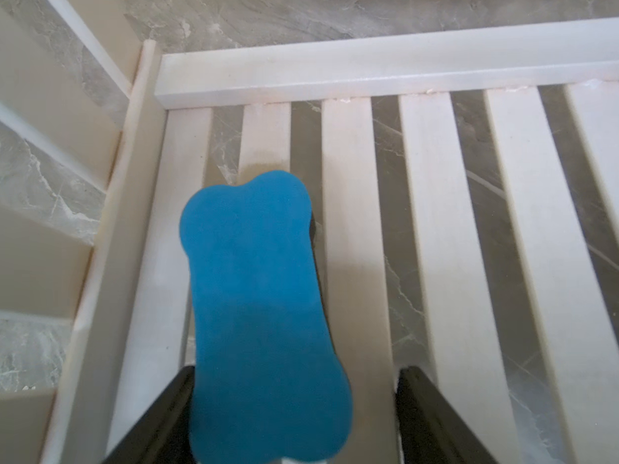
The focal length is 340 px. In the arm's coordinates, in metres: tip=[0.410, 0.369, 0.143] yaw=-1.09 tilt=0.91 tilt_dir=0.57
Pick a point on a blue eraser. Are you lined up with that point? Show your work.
Blue eraser: at (272, 391)
Where the gripper would land if lowered straight down: (296, 385)
Gap right in the picture ≈ -0.004 m
Gap up in the picture ≈ 0.000 m
Picture right, in the arm's axes = (cos(yaw), sin(yaw)) = (cos(-1.09), sin(-1.09)) = (0.462, -0.887)
Picture up, in the arm's axes = (-sin(yaw), cos(yaw)) = (0.887, 0.462)
Move = gap right * picture right + gap up * picture up = -0.004 * (0.462, -0.887) + 0.000 * (0.887, 0.462) = (-0.002, 0.004) m
Target = tip + move = (0.410, 0.369) + (-0.002, 0.004) = (0.408, 0.373) m
Length of the move = sqrt((-0.002)^2 + 0.004^2) = 0.004 m
Lined up (within 0.02 m)? 0.004 < 0.02, so yes
